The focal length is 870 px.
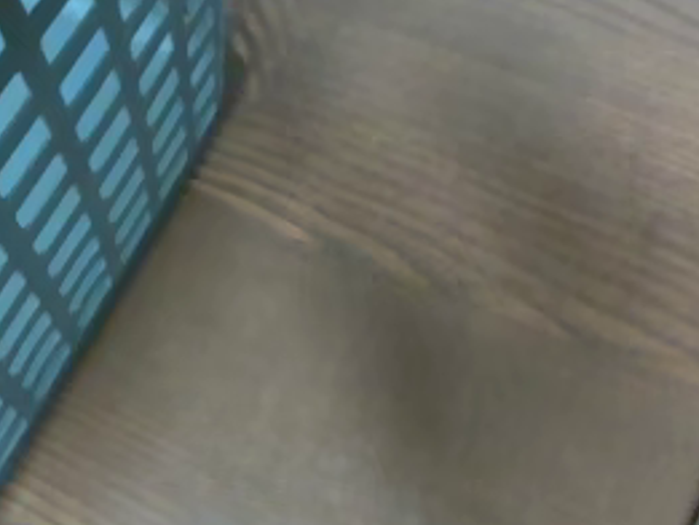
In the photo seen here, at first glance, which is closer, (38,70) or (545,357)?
(38,70)

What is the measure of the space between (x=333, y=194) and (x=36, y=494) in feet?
0.692

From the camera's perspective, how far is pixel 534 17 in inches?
20.20

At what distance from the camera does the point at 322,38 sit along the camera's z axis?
50.5cm

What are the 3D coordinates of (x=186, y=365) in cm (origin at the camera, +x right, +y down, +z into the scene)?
(-8.1, 5.1, 42.4)

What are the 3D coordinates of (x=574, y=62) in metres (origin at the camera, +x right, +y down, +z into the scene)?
(0.126, -0.112, 0.500)

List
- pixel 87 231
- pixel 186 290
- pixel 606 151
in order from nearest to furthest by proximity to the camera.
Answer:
pixel 87 231 < pixel 186 290 < pixel 606 151

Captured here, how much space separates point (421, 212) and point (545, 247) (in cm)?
6.5

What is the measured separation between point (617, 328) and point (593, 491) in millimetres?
82

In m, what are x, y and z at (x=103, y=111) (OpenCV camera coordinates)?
(-0.084, -0.052, 0.293)

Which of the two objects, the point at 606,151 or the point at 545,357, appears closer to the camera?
the point at 545,357

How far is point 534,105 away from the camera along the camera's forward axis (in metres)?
0.489

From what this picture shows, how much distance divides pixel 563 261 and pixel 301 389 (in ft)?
0.488

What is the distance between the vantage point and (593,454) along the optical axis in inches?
16.19

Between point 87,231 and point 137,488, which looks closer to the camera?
point 87,231

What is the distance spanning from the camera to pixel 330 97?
0.488 meters

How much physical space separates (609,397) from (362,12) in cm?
25.7

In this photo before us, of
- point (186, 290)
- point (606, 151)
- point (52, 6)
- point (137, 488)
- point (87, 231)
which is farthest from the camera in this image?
point (606, 151)

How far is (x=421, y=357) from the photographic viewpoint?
0.429 meters

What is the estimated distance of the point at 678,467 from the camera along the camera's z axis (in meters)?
0.410

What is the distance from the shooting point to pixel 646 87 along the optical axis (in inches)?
19.48

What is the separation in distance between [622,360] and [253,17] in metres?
0.280

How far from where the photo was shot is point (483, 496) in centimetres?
40.3
